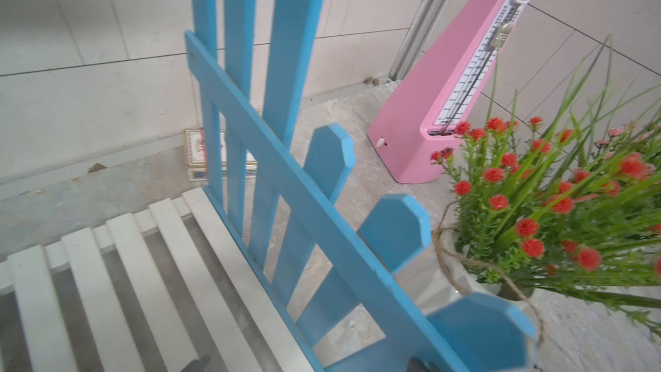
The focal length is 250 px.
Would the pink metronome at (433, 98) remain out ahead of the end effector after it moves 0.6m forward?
No
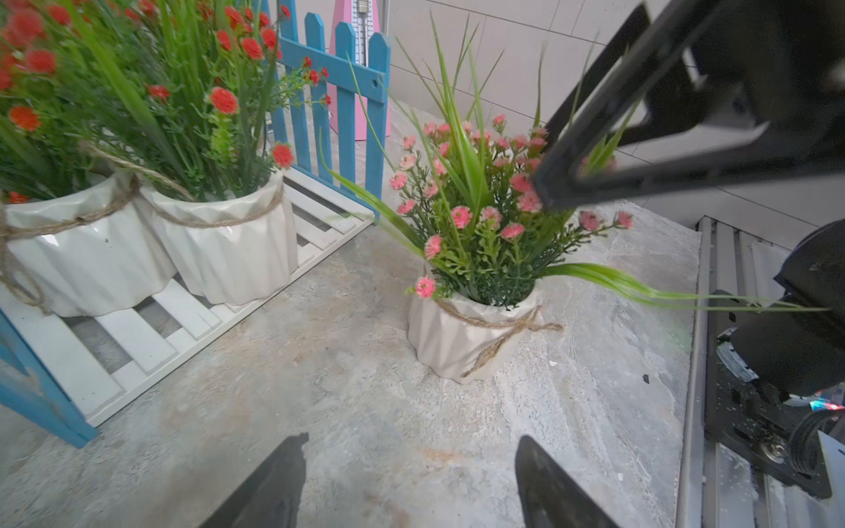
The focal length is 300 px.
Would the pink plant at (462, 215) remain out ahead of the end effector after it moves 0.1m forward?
No
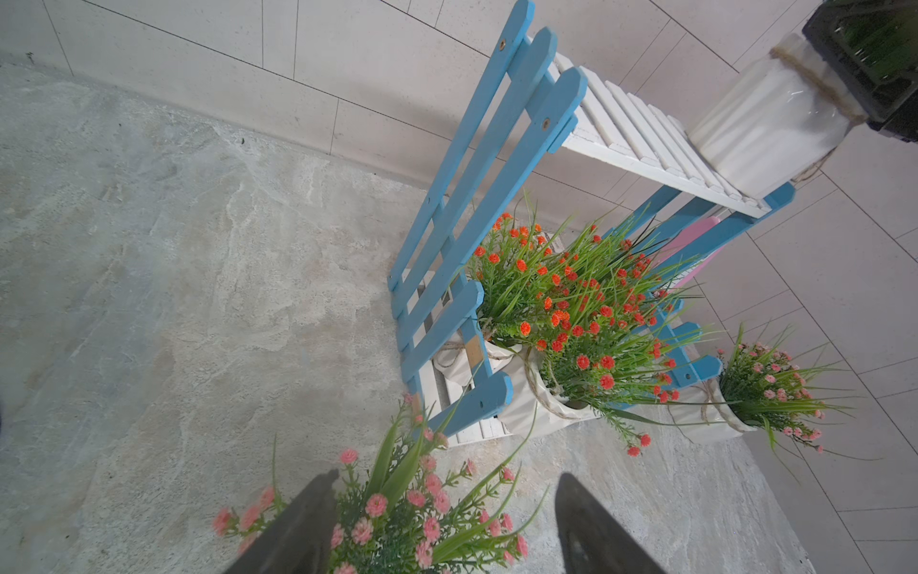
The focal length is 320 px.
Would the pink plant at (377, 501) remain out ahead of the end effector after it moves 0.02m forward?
Yes
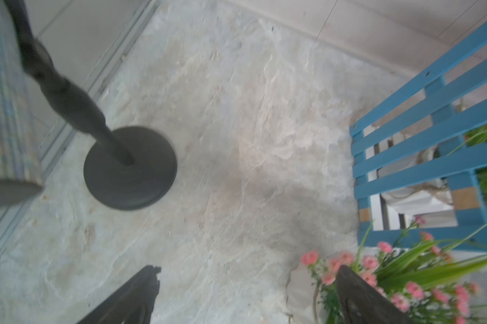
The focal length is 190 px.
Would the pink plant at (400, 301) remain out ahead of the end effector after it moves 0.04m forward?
No
